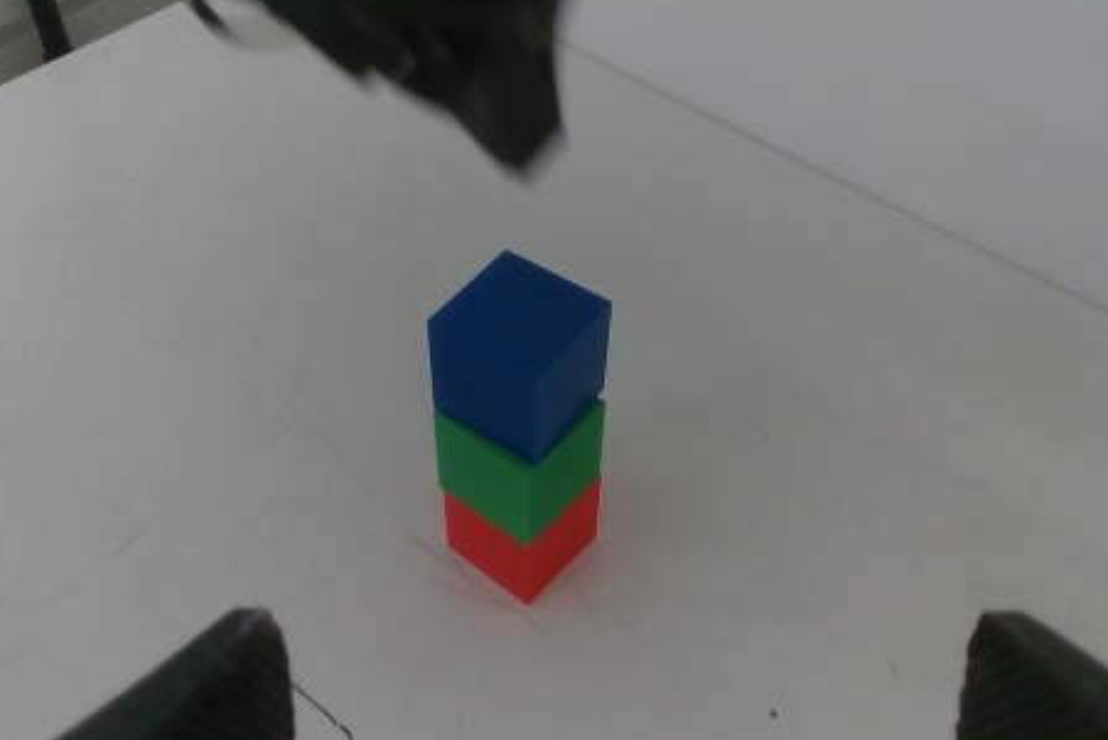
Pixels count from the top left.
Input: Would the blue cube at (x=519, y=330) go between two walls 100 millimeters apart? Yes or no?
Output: yes
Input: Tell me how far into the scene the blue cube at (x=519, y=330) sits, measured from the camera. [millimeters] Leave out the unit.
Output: 409
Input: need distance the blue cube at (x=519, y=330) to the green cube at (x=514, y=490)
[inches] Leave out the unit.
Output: 2.8
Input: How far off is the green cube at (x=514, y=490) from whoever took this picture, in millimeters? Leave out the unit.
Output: 445
